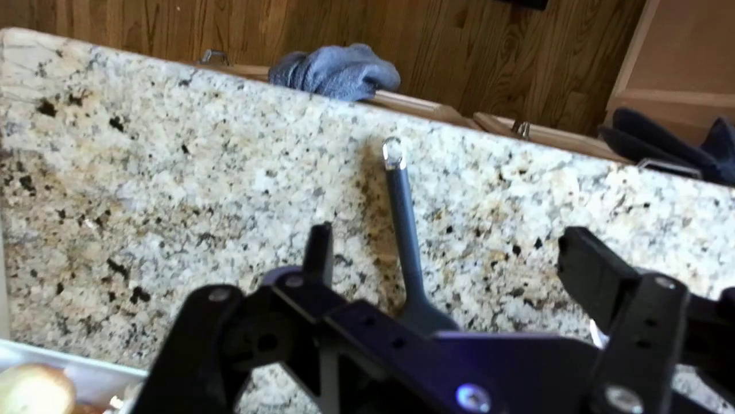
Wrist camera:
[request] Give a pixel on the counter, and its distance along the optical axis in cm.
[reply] (230,172), 45.6 cm
